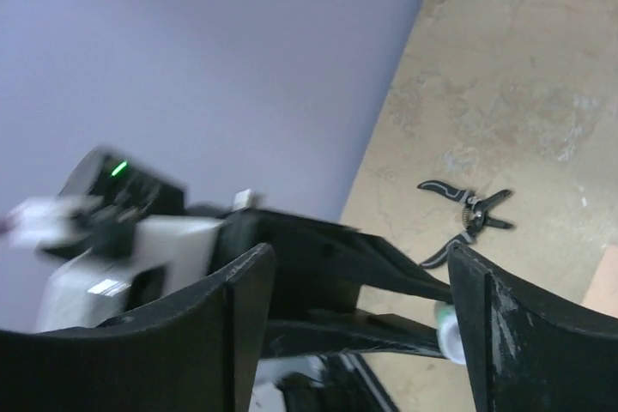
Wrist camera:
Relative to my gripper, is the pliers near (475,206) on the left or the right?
right
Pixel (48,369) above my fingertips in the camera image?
no
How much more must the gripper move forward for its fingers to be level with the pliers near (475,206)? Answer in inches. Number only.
10.1
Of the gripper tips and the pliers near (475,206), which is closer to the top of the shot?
the pliers near (475,206)
